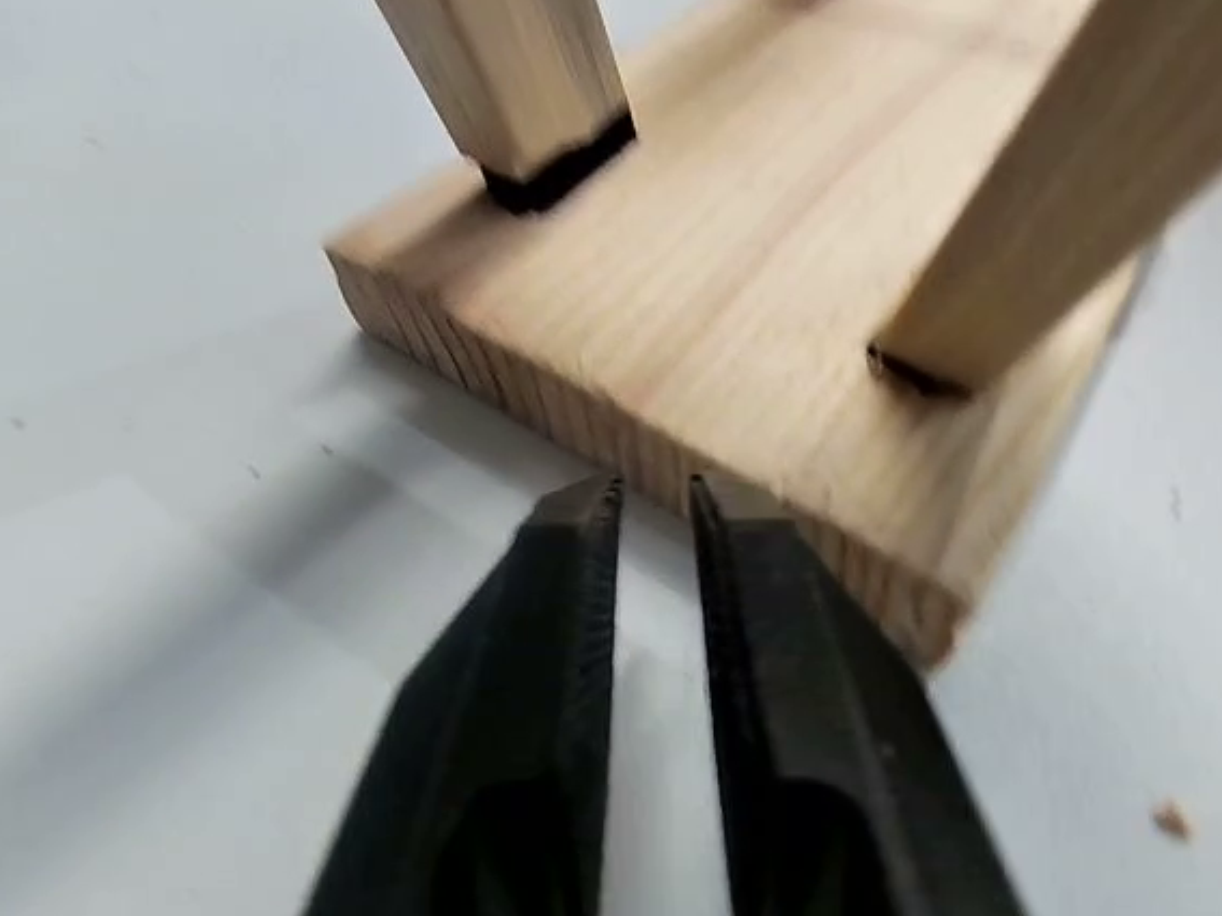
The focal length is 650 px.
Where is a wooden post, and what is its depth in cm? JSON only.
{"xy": [1182, 65], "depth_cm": 6.1}
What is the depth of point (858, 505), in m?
0.10
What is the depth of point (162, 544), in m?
0.12
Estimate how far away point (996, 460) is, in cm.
10.3
